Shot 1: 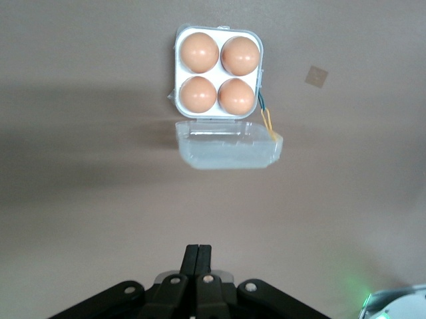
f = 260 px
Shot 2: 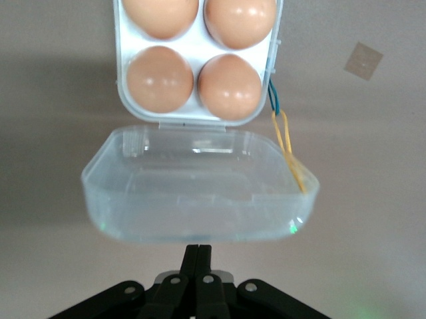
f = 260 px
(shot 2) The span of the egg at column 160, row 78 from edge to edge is 1.6 in.
